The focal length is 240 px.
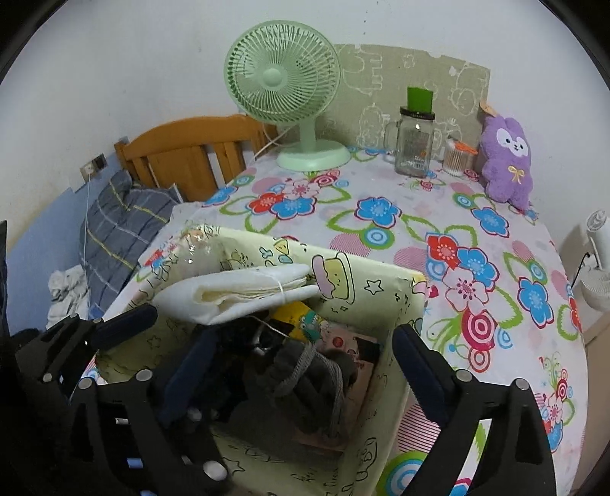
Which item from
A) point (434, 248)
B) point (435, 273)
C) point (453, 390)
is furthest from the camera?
point (434, 248)

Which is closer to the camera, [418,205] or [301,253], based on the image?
[301,253]

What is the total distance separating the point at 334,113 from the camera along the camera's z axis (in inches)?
20.61

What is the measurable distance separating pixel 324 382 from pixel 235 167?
2.486 feet

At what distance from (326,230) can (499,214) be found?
349 mm

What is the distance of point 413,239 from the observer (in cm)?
30.3

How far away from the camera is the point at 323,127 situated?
56.3 centimetres

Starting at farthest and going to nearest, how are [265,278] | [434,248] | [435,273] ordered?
1. [434,248]
2. [435,273]
3. [265,278]

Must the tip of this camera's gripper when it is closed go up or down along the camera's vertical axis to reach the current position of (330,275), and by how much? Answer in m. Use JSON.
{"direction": "up", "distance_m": 0.026}

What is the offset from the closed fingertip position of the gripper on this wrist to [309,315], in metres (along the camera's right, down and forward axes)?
(0.004, 0.004, 0.042)

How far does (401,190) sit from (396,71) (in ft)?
1.031

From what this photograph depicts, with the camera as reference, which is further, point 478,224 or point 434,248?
point 478,224

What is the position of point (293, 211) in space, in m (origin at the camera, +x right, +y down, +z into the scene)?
(-0.015, -0.081, 0.375)

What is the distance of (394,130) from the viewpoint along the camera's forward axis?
490 millimetres

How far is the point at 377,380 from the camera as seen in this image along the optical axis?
137 mm

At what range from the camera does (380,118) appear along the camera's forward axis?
1.600 feet

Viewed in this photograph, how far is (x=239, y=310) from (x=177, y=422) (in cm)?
7.8

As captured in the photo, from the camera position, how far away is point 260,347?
0.154 metres

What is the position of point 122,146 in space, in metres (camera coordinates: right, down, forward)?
(-0.939, -0.600, 0.845)

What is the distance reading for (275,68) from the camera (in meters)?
0.288

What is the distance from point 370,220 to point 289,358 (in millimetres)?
266

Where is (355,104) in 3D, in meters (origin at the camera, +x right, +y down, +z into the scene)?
(0.132, -0.394, 0.486)

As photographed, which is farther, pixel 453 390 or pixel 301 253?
pixel 301 253

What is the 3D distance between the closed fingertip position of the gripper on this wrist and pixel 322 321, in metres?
0.053

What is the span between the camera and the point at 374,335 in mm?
189

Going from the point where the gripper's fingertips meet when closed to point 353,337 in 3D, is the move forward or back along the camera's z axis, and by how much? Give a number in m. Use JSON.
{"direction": "forward", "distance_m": 0.039}

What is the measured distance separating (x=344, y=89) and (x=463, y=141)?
325 millimetres
